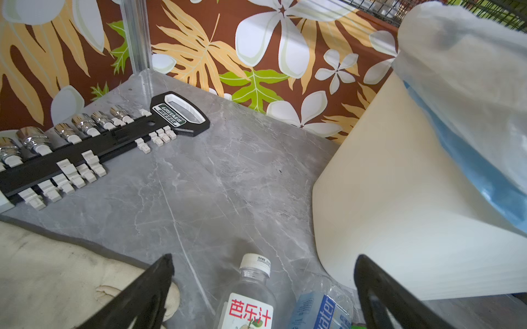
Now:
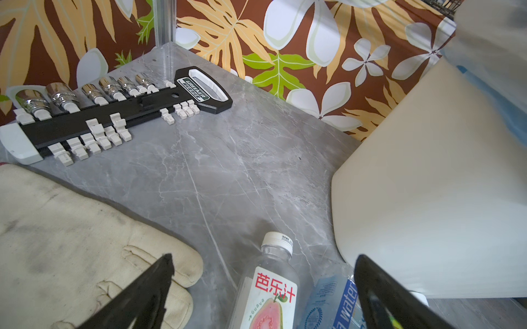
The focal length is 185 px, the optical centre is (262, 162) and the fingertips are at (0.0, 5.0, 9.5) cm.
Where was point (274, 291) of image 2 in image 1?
[248, 316]
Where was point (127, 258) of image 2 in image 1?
[99, 299]
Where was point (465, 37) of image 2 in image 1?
[404, 55]
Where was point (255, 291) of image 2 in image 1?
[229, 319]
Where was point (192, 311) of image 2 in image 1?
out of view
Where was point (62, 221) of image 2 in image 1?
[32, 270]
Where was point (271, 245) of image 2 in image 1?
[248, 268]
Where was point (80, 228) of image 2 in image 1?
[50, 274]
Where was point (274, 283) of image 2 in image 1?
[248, 308]
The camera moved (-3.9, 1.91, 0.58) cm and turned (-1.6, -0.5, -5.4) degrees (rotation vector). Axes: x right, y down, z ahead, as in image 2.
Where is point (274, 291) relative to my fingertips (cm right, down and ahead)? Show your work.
Same point in image 1: (248, 316)
Lens distortion: small
With the camera's turn undone = (248, 316) rotated by (1.6, 0.5, 5.4) degrees = (236, 305)
Parallax in x = 236 - 274 = -38 px
Pixels from centre = 236 - 262 = -26 px
Depth = (focal length * move right - pixels from centre * move ahead) / parallax = (185 * (-3.9) - (-26) * 0.58) / (-38) = (-721.5 - (-15.08)) / (-38) = -706.42 / (-38) = 18.6 cm
Right of the camera: about 1.2 cm
Down from the camera: about 12.2 cm
From the fingertips = (right, down, depth) - fingertips = (1.2, 12.2, 18.6) - (0.0, 5.0, 9.5) = (1.2, 7.2, 9.1) cm
If I closed now, would that point be between the fingertips? no
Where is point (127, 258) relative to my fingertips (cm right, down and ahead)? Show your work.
Same point in image 1: (99, 299)
Lens distortion: small
With the camera's turn undone = (99, 299) rotated by (1.6, 0.5, 5.4) degrees = (93, 275)
Parallax in x = 93 - 127 = -34 px
Pixels from centre = 93 - 262 = -169 px
Depth = (focal length * move right - pixels from centre * move ahead) / parallax = (185 * (-3.9) - (-169) * 0.58) / (-34) = (-721.5 - (-98.02)) / (-34) = -623.48 / (-34) = 18.3 cm
Right of the camera: about -13.4 cm
Down from the camera: about 9.0 cm
From the fingertips = (right, down, depth) - fingertips = (-13.4, 9.0, 18.3) - (0.0, 5.0, 9.5) = (-13.4, 4.0, 8.8) cm
If I closed now, would that point be between the fingertips? no
